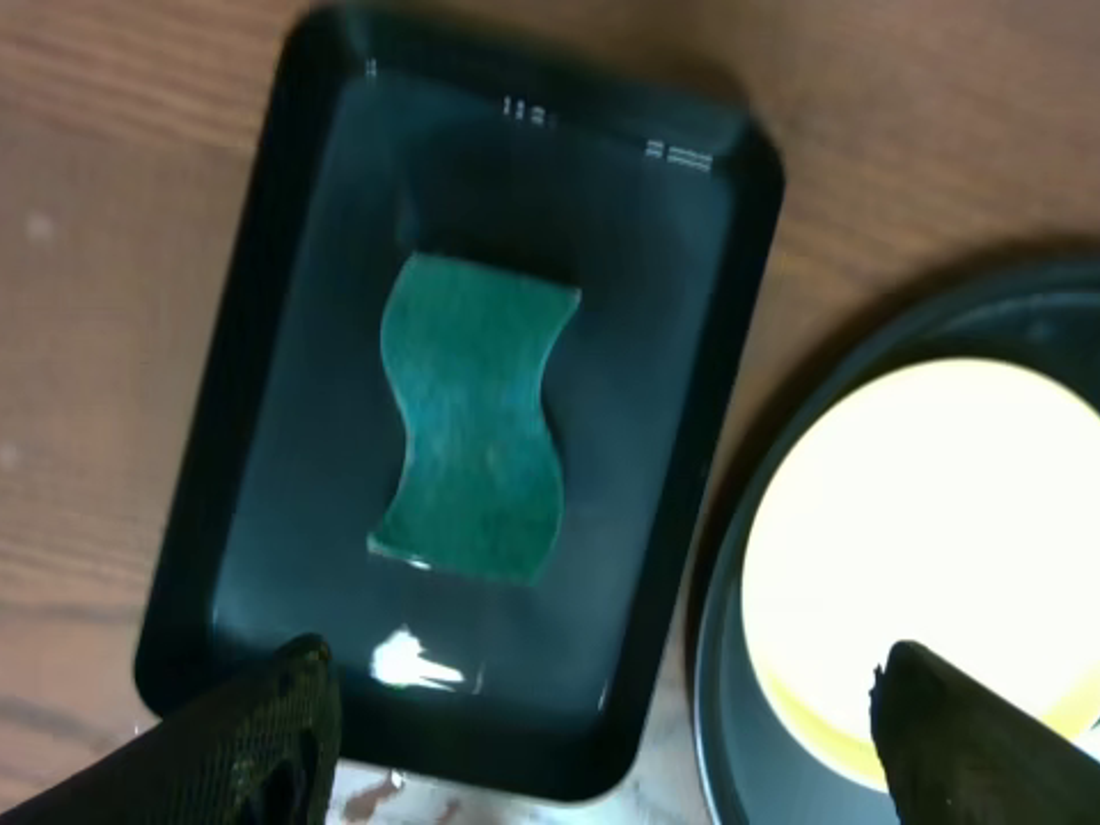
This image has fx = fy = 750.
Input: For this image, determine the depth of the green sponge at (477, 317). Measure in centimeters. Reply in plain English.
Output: The depth of the green sponge at (477, 317) is 27.7 cm.
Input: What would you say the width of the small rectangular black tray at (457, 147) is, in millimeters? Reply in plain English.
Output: Width-wise, the small rectangular black tray at (457, 147) comes in at 196 mm.
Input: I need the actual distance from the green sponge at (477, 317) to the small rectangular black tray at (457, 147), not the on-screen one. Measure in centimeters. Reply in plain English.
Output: The direct distance between the green sponge at (477, 317) and the small rectangular black tray at (457, 147) works out to 7.9 cm.
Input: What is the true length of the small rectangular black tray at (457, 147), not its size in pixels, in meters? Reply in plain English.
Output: The physical length of the small rectangular black tray at (457, 147) comes to roughly 0.281 m.
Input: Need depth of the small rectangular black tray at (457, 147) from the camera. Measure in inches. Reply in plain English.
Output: The distance between the lens and the small rectangular black tray at (457, 147) is 12.0 in.
